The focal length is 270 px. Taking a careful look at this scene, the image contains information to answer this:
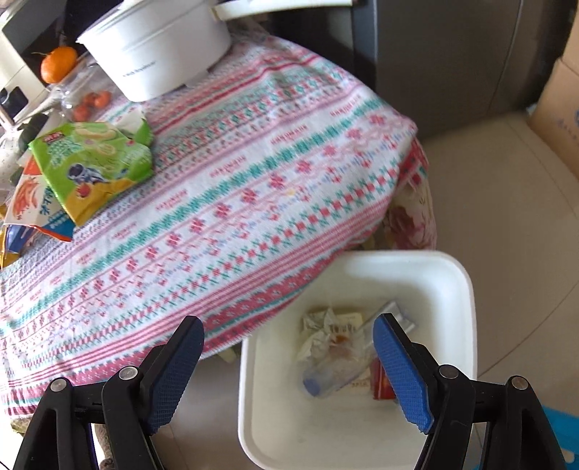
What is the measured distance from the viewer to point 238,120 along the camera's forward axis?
0.956ft

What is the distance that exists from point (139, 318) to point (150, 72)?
0.34m

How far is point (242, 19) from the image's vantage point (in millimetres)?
453

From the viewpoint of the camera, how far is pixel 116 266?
25.1cm

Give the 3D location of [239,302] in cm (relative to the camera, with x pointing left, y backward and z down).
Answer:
(4.3, -22.0, 4.9)

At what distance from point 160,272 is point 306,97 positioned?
0.821 feet

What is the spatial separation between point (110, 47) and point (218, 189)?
28.9 centimetres

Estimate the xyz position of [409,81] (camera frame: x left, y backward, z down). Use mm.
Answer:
(-216, -394, -295)

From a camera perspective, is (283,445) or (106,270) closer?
(283,445)

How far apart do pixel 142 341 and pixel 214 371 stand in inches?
12.94

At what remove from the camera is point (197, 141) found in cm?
29.3

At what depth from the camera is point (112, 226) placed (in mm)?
275

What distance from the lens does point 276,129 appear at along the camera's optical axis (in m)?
0.27

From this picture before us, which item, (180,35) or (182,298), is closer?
(182,298)

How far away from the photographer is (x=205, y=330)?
0.743ft

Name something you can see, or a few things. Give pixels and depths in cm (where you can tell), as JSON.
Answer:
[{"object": "blue stool", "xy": [557, 434]}, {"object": "green snack bag", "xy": [94, 159], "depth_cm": 25.1}, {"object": "white bin", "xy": [460, 300], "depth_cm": 23.1}]

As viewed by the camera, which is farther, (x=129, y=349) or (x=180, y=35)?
(x=180, y=35)

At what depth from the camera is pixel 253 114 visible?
0.29 m
